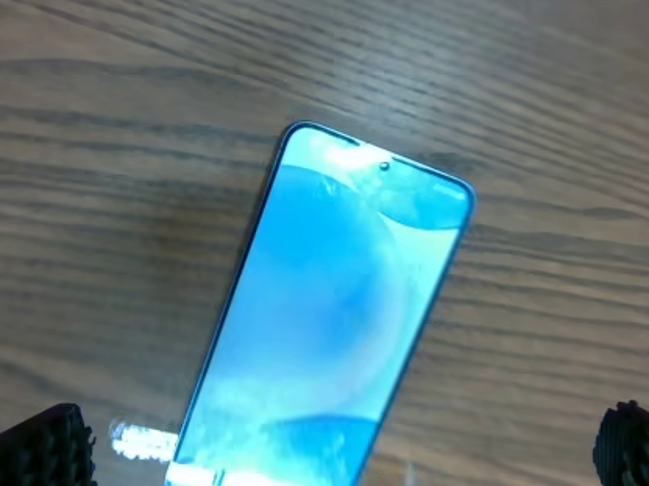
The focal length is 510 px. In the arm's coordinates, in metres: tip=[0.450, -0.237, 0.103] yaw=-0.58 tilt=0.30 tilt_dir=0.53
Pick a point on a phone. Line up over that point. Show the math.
Phone: at (362, 214)
Spot straight below the gripper: (297, 298)
Error right in the picture ≈ 0.024 m
Error up in the picture ≈ 0.031 m
Picture right, in the arm's axes = (cos(yaw), sin(yaw)) = (cos(-0.58), sin(-0.58)) = (0.836, -0.548)
Picture up, in the arm's axes = (-sin(yaw), cos(yaw)) = (0.548, 0.836)
Move = error right × picture right + error up × picture up = 0.024 × (0.836, -0.548) + 0.031 × (0.548, 0.836) = (0.037, 0.013) m
New position = tip + move = (0.450, -0.237) + (0.037, 0.013) = (0.487, -0.224) m
Distance to move = √(0.037² + 0.013²) = 0.039 m
Lined up to begin with (within 0.02 m)? 0.039 ≥ 0.02, so no
